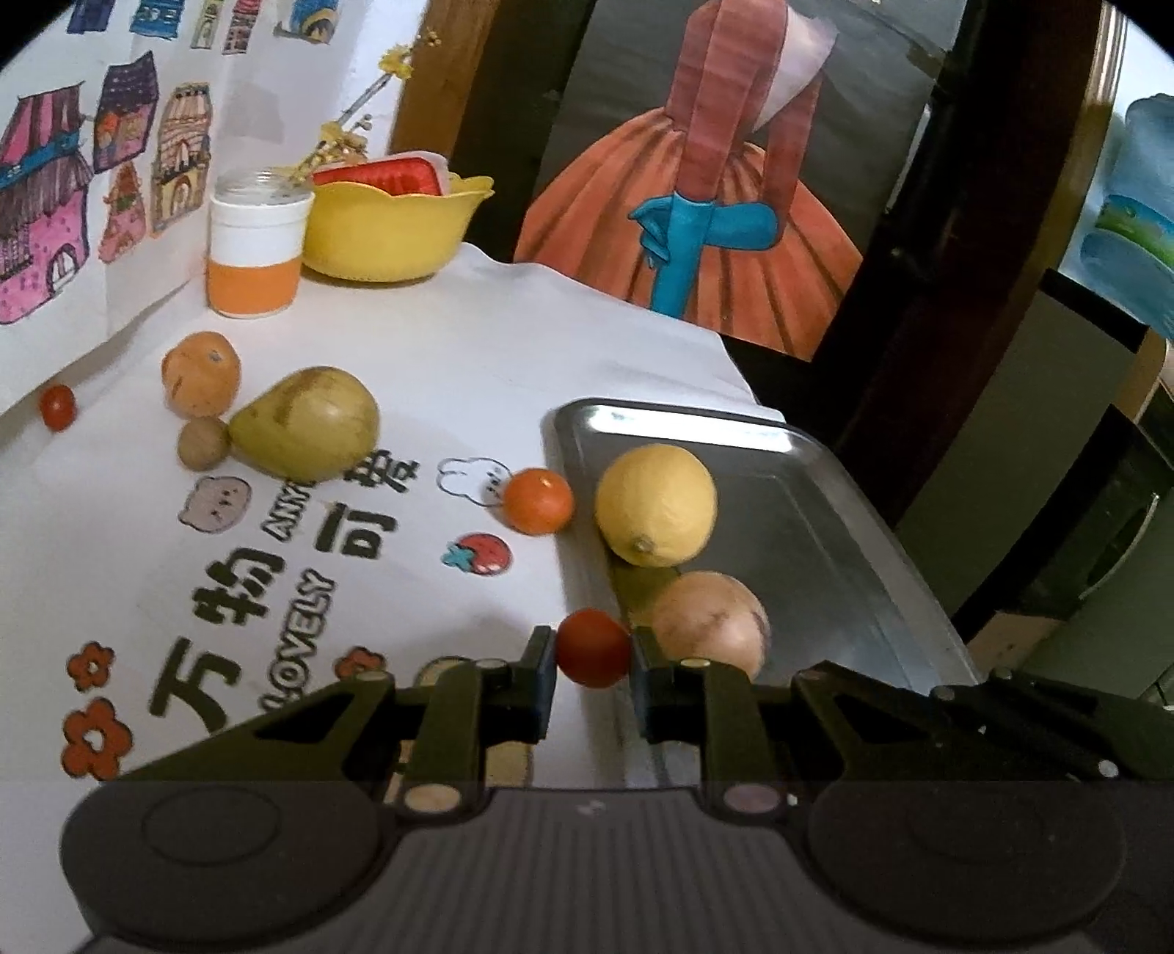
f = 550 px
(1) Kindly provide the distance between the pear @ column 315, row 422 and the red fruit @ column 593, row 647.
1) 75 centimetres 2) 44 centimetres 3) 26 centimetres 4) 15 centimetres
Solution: 4)
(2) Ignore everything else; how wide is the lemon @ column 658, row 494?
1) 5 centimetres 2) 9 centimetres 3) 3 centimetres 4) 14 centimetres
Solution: 1)
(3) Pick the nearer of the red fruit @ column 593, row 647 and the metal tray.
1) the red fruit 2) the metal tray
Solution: 1)
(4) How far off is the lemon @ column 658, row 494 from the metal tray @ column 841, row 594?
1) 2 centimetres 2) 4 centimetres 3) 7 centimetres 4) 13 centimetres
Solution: 4)
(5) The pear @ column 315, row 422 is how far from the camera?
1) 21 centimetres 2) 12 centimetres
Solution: 1)
